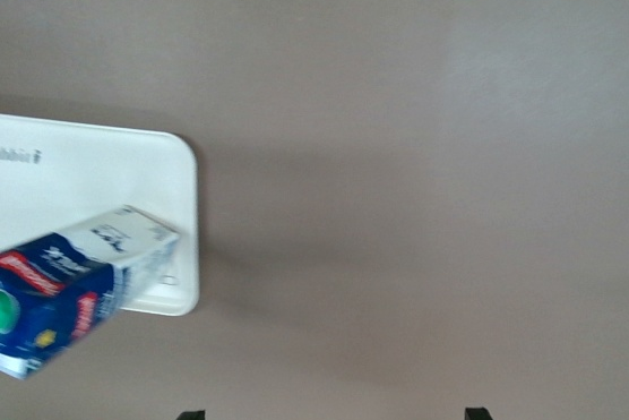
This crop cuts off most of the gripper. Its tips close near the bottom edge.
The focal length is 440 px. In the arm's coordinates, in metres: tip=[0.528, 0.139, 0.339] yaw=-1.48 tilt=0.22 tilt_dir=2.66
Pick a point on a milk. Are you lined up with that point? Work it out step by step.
Milk: pixel (68, 294)
Going straight down, the gripper lands at: (388, 220)
Error right in the picture ≈ -0.249 m
Error up in the picture ≈ -0.025 m
Picture right, in the arm's axes = (cos(yaw), sin(yaw)) = (cos(-1.48), sin(-1.48)) = (0.091, -0.996)
Picture up, in the arm's axes = (-sin(yaw), cos(yaw)) = (0.996, 0.091)
Move = error right × picture right + error up × picture up = -0.249 × (0.091, -0.996) + (-0.025) × (0.996, 0.091) = (-0.048, 0.246) m
New position = tip + move = (0.528, 0.139) + (-0.048, 0.246) = (0.480, 0.385) m
Distance to move = √((-0.048)² + 0.246²) = 0.251 m
Lined up (within 0.02 m)? 0.251 ≥ 0.02, so no
